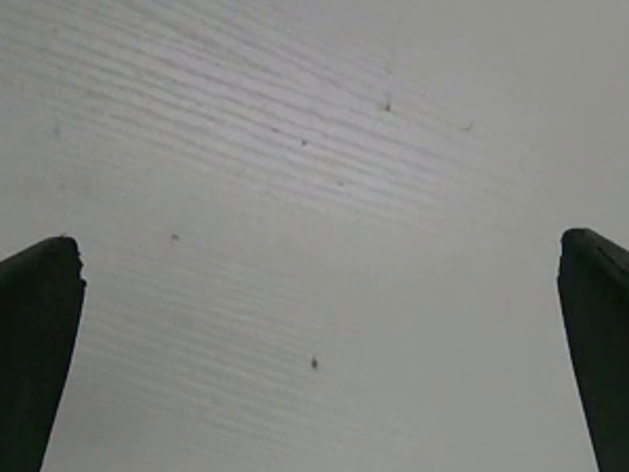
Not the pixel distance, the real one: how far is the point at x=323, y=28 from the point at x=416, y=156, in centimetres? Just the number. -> 6.4
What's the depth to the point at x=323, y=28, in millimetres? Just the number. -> 327
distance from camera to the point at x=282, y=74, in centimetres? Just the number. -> 32.2
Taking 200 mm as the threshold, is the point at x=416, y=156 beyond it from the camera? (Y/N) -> Y
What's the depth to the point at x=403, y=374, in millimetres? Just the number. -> 341
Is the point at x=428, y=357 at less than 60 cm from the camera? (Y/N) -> Y
